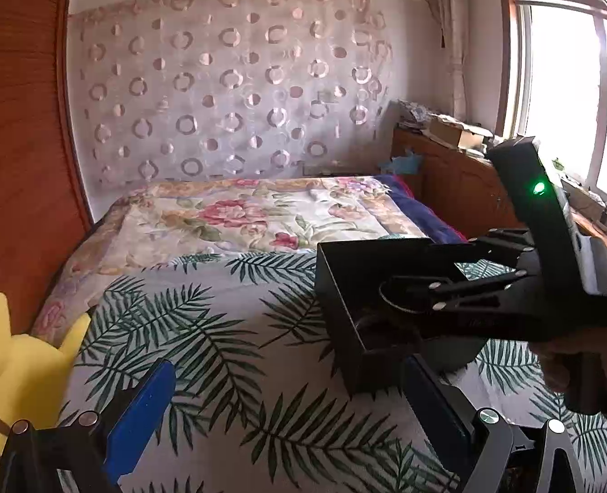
[INFO] distance the spot at (453, 230) to the spot at (396, 329) (inches): 37.9
[INFO] camera range to the spot at (80, 268) (inches): 25.0
[INFO] the spot at (216, 188) camera range (inches): 49.9
[INFO] shallower of the spot at (212, 231) and the spot at (396, 329): spot at (396, 329)
[INFO] the spot at (453, 230) range from camera (inches): 40.6
[INFO] the spot at (356, 380) distance to camera (inches): 6.8
[INFO] the spot at (211, 323) depth estimate (inches): 9.5
